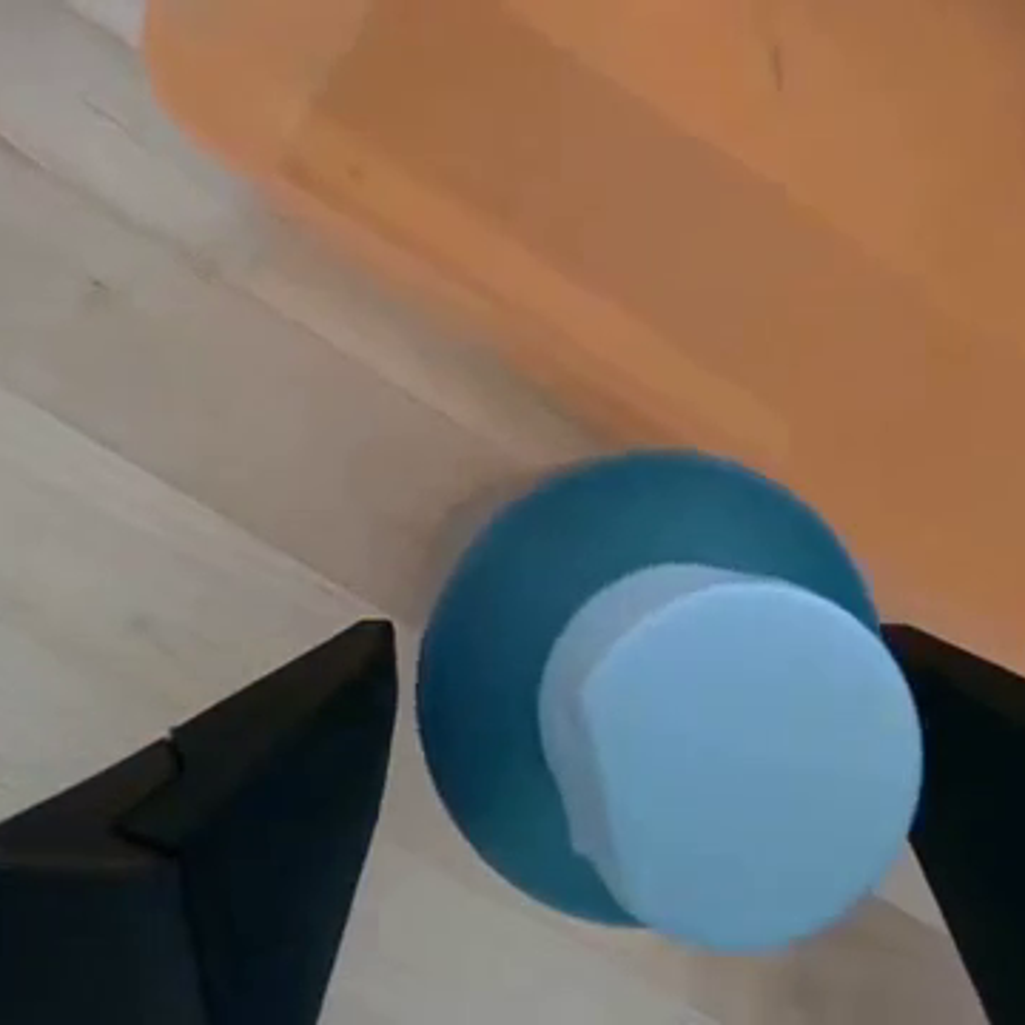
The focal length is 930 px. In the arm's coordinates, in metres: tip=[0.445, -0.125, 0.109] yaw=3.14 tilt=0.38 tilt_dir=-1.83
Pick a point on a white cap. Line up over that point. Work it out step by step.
White cap: pixel (733, 753)
Going straight down, the gripper lands at: (645, 662)
Offset right in the picture ≈ 0.001 m
Offset up in the picture ≈ -0.003 m
Picture right, in the arm's axes = (cos(yaw), sin(yaw)) = (cos(3.14), sin(3.14)) = (-1.000, 0.002)
Picture up, in the arm's axes = (-sin(yaw), cos(yaw)) = (-0.002, -1.000)
Move = offset right * picture right + offset up * picture up = 0.001 * (-1.000, 0.002) + (-0.003) * (-0.002, -1.000) = (-0.001, 0.003) m
Goal = tip + move = (0.445, -0.125) + (-0.001, 0.003) = (0.444, -0.122) m
Length of the move = sqrt((-0.001)^2 + 0.003^2) = 0.003 m
Lined up before the move (within 0.02 m)? 0.003 < 0.02, so yes
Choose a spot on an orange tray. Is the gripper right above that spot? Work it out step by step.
Orange tray: pixel (790, 260)
Going straight down, the gripper lands at: (645, 662)
Offset right in the picture ≈ 0.062 m
Offset up in the picture ≈ 0.082 m
Picture right, in the arm's axes = (cos(yaw), sin(yaw)) = (cos(3.14), sin(3.14)) = (-1.000, 0.002)
Picture up, in the arm's axes = (-sin(yaw), cos(yaw)) = (-0.002, -1.000)
Move = offset right * picture right + offset up * picture up = 0.062 * (-1.000, 0.002) + 0.082 * (-0.002, -1.000) = (-0.062, -0.082) m
Goal = tip + move = (0.445, -0.125) + (-0.062, -0.082) = (0.383, -0.207) m
Length of the move = sqrt((-0.062)^2 + (-0.082)^2) = 0.103 m
Lined up (within 0.02 m)? 0.103 >= 0.02, so no
